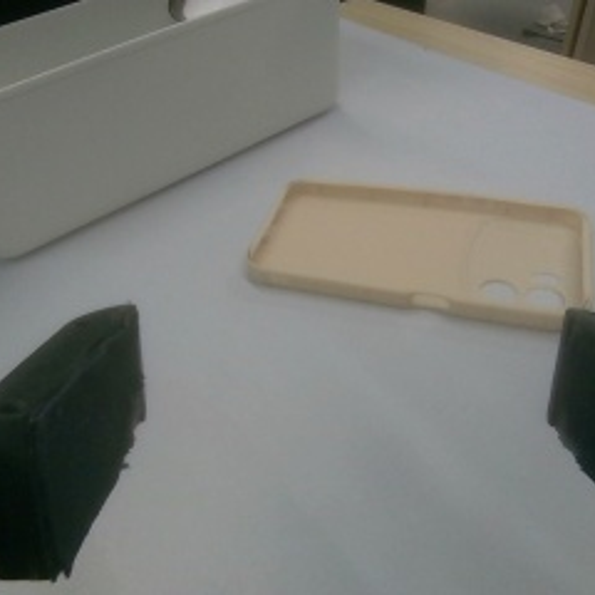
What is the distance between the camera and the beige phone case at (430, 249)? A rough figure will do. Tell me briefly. That's 0.29 metres.
